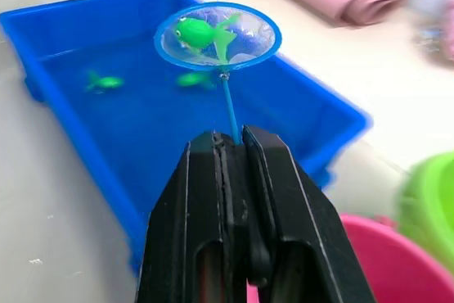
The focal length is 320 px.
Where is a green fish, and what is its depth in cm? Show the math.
Pixel: (195, 33)
Edges: (179, 20), (233, 39)
Apparent size = sqrt((233 - 179)^2 + (39 - 20)^2) = 57 px
Physical size ≈ 3.7 cm
Depth = focal length * physical size / apparent size = 320 * 3.7 / 57 = 20.8 cm
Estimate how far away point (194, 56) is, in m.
0.187
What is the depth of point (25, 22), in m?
0.323
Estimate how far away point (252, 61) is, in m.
0.179
